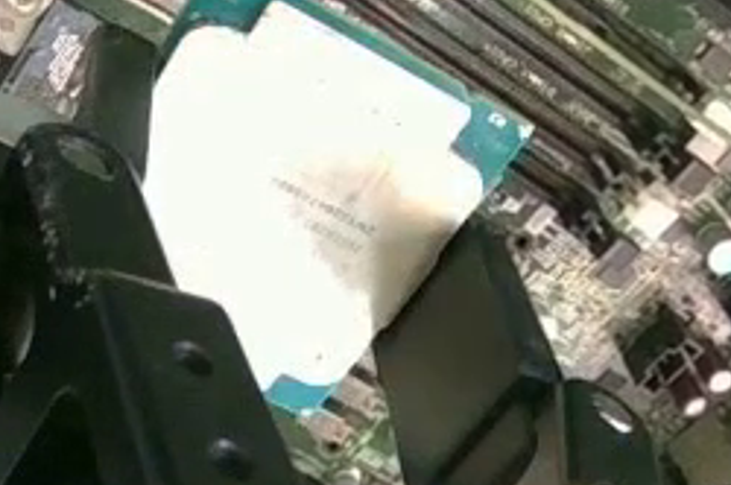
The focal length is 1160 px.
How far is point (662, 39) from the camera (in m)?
0.223
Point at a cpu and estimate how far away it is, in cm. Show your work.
Pixel: (302, 200)
Edges: (152, 107), (421, 278)
Span in the image = √((421 - 152)² + (278 - 107)²) = 319 px
Actual span ≈ 4.1 cm
Distance from the camera = focal length · actual span / span in the image = 1160 · 4.1 / 319 = 14.9 cm
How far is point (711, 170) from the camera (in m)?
0.216
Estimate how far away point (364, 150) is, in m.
0.141
